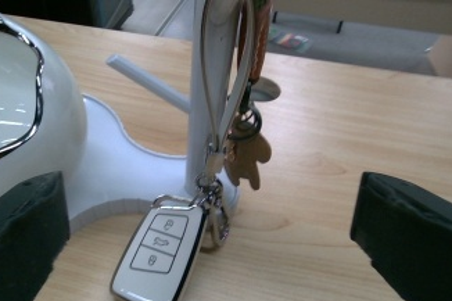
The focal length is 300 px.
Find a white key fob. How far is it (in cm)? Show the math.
Position in the image: (160, 255)
Edges: (130, 240), (191, 267)
Apparent size = √((191 − 130)² + (267 − 240)²) = 67 px
Real size ≈ 3.8 cm
Distance from the camera = focal length × real size ÷ apparent size = 300 × 3.8 ÷ 67 = 17.0 cm
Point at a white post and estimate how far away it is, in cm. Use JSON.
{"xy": [201, 104], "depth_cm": 15.6}
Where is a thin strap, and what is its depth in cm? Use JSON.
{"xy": [237, 93], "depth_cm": 14.5}
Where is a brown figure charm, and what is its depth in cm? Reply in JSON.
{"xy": [248, 157], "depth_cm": 17.7}
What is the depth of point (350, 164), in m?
0.253
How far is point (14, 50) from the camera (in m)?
0.170
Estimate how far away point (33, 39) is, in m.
0.158
